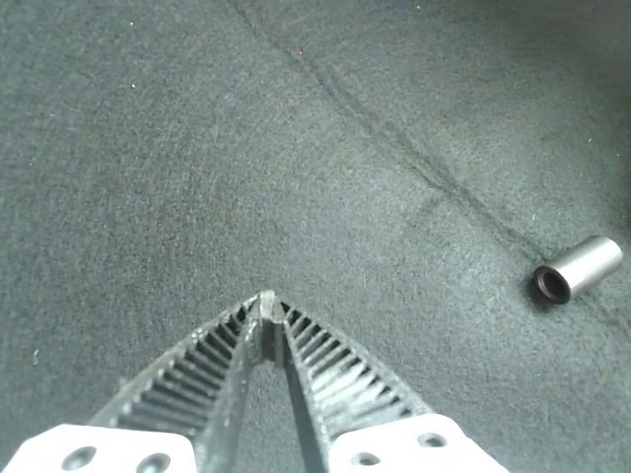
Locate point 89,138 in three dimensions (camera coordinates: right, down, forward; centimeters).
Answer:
(-9.1, -3.9, 19.1)

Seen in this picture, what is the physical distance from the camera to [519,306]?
188 mm

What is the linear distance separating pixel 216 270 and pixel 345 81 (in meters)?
0.12

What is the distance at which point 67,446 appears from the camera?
0.07m

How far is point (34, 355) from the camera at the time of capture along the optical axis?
156 mm

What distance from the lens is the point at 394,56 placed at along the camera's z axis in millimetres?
235

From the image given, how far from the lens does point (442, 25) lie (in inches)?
9.80

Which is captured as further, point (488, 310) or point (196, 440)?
point (488, 310)

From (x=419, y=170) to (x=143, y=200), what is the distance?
123mm

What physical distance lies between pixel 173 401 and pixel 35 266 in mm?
115

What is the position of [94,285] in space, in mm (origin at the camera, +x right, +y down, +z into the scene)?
(-79, 20, 168)

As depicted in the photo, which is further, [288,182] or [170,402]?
[288,182]

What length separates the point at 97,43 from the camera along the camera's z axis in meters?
0.21

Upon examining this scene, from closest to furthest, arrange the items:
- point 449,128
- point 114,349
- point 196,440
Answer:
point 196,440, point 114,349, point 449,128

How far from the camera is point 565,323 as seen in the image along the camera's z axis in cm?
18.8

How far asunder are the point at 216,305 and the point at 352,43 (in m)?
0.15

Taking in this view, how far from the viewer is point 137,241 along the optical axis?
17.6 cm

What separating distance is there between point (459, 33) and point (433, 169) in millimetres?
93

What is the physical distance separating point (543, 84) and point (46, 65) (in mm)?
245

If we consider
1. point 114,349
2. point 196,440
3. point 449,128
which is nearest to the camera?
point 196,440

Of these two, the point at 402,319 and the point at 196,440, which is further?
the point at 402,319

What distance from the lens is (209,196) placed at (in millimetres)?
188

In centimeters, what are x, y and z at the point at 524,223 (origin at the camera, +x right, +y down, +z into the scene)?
(9.9, -0.3, 20.5)
